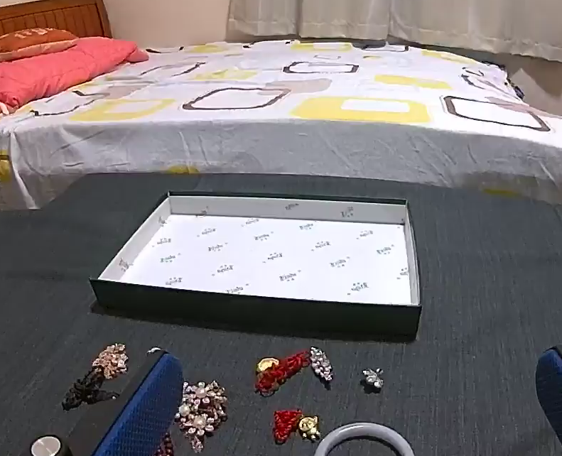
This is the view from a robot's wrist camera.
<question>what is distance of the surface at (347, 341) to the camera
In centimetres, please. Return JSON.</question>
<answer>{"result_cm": 37.2}</answer>
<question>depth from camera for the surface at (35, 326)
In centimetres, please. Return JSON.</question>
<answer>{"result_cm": 40.6}</answer>
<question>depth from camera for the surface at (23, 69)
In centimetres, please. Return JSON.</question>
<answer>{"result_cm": 125.2}</answer>
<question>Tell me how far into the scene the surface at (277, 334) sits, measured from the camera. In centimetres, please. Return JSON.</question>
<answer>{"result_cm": 38.7}</answer>
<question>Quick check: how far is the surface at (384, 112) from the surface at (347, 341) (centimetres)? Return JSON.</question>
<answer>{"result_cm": 51.3}</answer>
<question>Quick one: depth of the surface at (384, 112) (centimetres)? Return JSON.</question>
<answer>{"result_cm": 76.0}</answer>
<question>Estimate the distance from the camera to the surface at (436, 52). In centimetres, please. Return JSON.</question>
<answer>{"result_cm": 174.8}</answer>
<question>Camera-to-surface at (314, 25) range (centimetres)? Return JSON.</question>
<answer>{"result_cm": 189.4}</answer>
